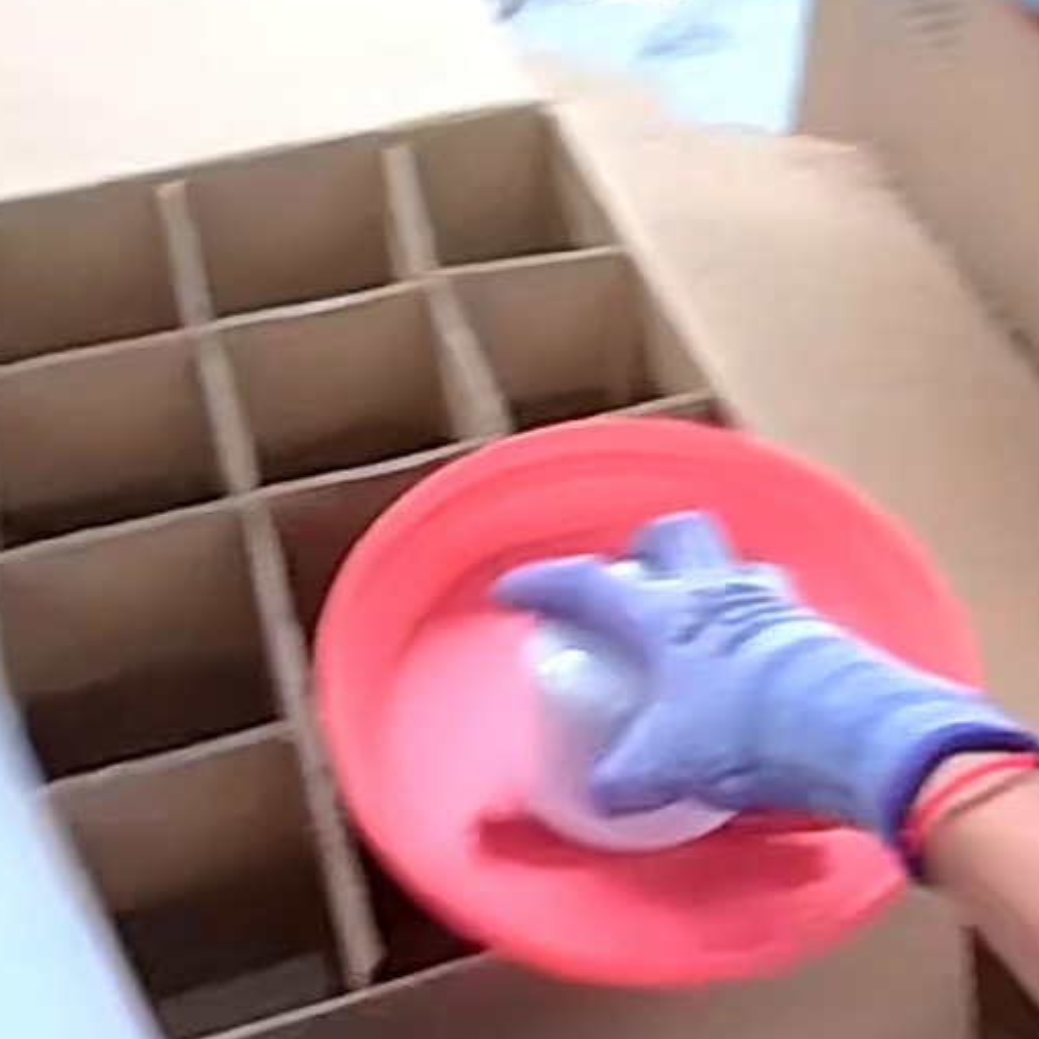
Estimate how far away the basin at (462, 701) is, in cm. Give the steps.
Edges: (310, 668), (981, 668)
Real size ≈ 24.8 cm
Size in pixels = 981 - 310 = 671 px
Focal length ≈ 1610 px
Depth = focal length · real size / size in pixels = 1610 · 24.8 / 671 = 59.5 cm
